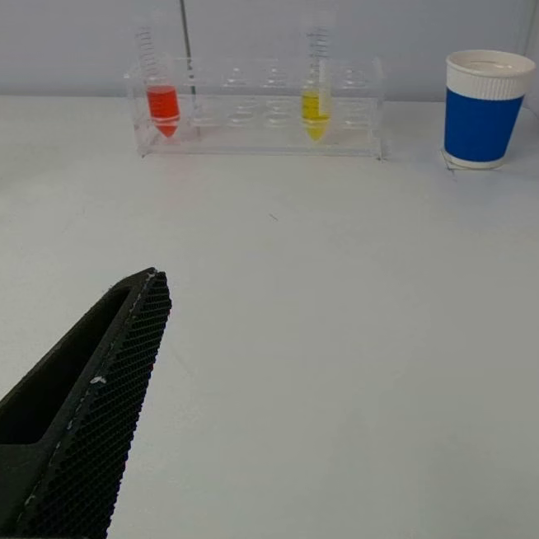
If this photo were mirrored horizontally, which would appear on the right, the blue-banded paper cup or the almost emptied test tube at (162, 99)? Answer: the almost emptied test tube
Shifting the blue-banded paper cup which way, left or right in the camera view, would widen the horizontal gap between it and the almost emptied test tube? Answer: right
